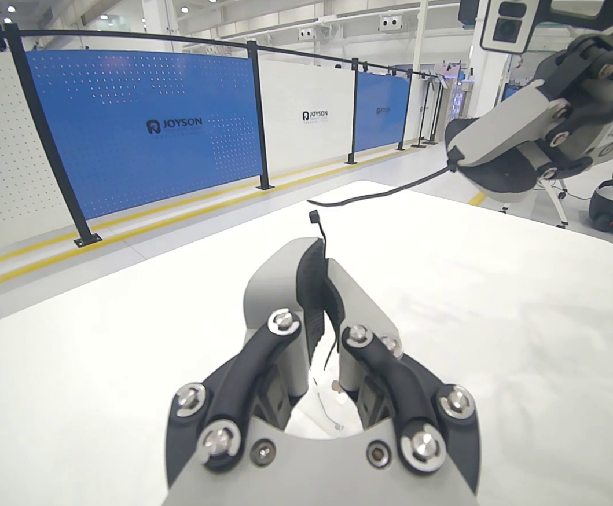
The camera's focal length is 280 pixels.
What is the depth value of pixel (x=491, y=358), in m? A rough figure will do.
I'd say 0.3 m.
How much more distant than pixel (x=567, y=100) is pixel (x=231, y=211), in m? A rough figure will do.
About 2.0 m.
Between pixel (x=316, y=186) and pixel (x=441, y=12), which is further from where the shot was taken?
Pixel (x=441, y=12) is more distant.
